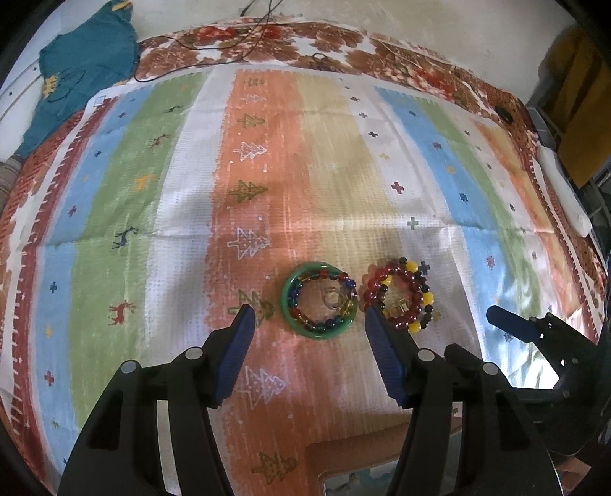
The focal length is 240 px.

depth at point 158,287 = 18.9 centimetres
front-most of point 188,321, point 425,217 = point 188,321
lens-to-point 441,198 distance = 30.2 centimetres
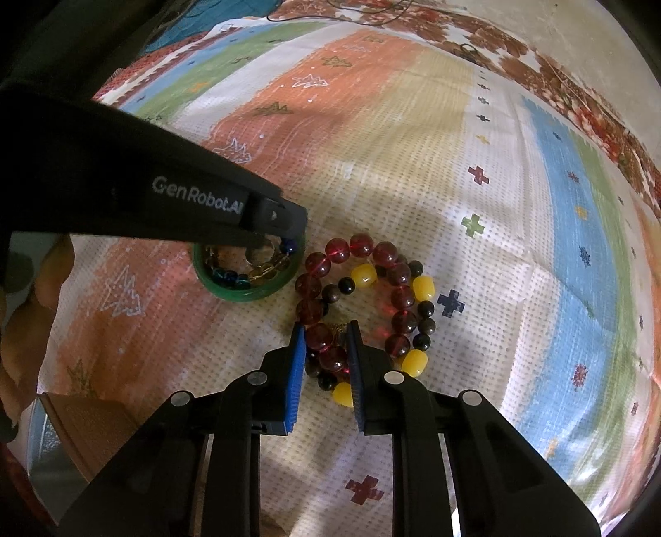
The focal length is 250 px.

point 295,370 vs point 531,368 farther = point 531,368
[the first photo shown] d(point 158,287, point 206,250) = 6.2 centimetres
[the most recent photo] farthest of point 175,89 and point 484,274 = point 175,89
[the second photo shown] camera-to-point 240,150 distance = 18.4 centimetres
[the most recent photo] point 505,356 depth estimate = 11.9 centimetres
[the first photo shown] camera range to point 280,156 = 28.4 centimetres
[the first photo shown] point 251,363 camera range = 18.1 centimetres
